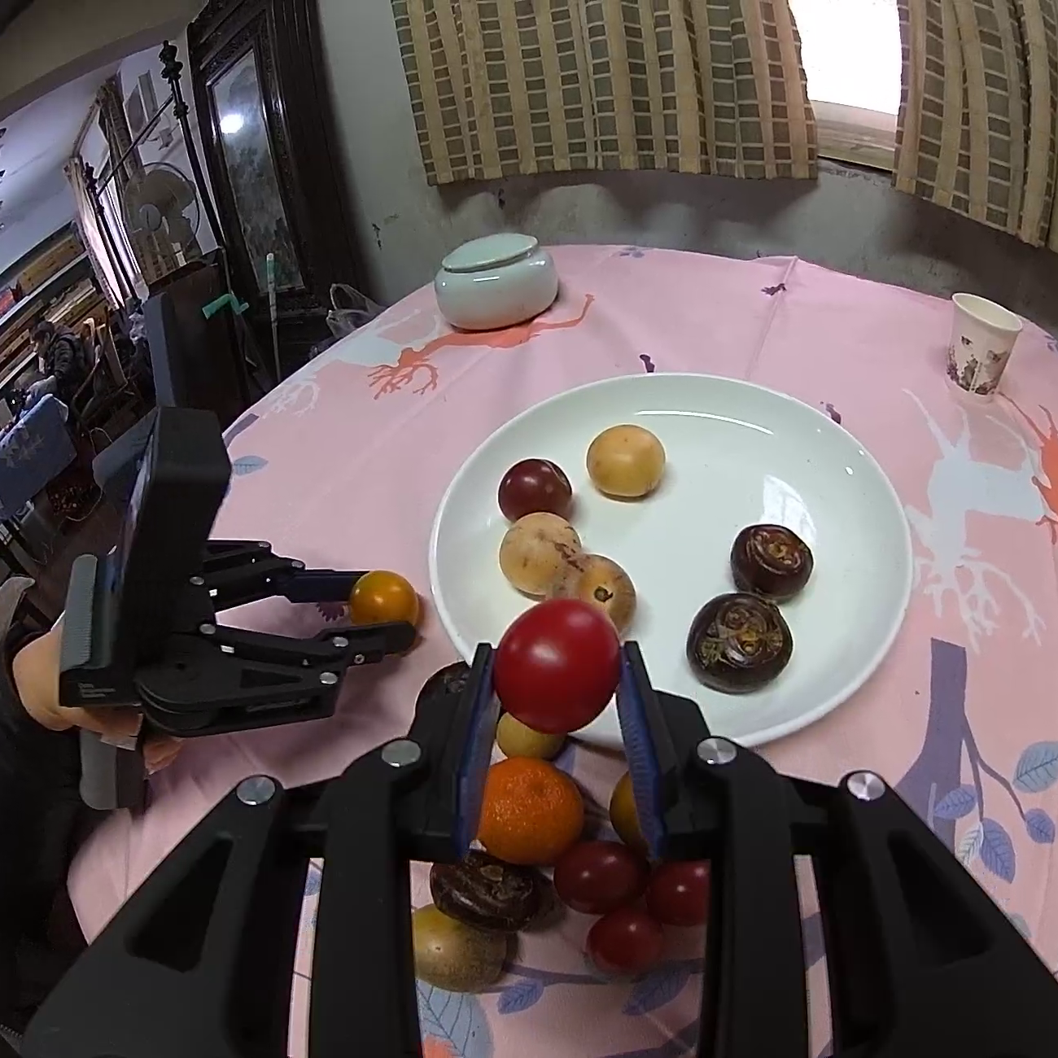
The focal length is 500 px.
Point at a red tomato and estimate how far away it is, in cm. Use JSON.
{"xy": [560, 664], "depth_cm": 10.4}
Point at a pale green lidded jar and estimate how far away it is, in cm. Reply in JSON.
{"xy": [496, 281], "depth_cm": 47.0}
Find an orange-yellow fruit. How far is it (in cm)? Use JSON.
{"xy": [382, 596], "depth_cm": 24.4}
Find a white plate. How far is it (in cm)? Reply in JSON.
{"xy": [812, 489], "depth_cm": 27.3}
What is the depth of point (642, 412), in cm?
33.3
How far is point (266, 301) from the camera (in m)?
1.357
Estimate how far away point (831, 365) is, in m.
0.374
